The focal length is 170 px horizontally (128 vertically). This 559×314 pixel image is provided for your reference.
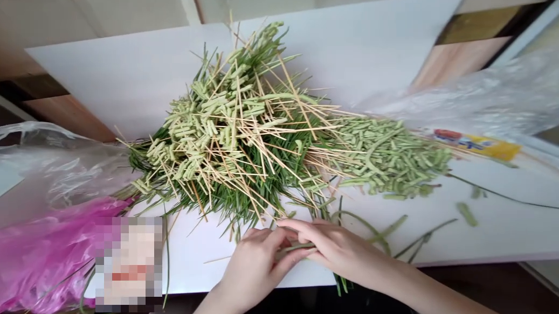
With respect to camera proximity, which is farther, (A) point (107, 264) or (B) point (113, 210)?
(B) point (113, 210)

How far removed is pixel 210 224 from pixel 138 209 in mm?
195

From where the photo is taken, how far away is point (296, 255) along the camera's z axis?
0.724 ft

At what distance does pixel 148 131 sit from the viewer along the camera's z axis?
762 millimetres

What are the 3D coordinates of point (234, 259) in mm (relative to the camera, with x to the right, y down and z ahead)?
(-61, 186, 215)

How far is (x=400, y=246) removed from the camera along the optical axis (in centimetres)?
30.2

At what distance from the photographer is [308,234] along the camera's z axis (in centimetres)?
21.3

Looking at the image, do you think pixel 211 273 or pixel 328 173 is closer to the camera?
pixel 211 273

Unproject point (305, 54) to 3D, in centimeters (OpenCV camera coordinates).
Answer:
(8.5, -48.1, 67.0)

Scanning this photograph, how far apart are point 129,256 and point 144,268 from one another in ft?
0.13

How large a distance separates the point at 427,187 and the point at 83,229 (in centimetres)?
69.6

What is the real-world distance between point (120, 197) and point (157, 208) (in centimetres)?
12.4

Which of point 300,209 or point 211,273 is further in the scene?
point 300,209

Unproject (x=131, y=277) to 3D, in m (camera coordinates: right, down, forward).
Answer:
(-0.255, 0.278, 0.242)

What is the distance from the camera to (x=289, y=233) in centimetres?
24.2

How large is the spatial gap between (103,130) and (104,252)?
1.759 feet

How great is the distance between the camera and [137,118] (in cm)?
77.2

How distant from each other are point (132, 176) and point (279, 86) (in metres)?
0.52

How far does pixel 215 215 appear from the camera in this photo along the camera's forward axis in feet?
1.10

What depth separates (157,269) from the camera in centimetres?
24.5

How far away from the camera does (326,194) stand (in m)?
0.39
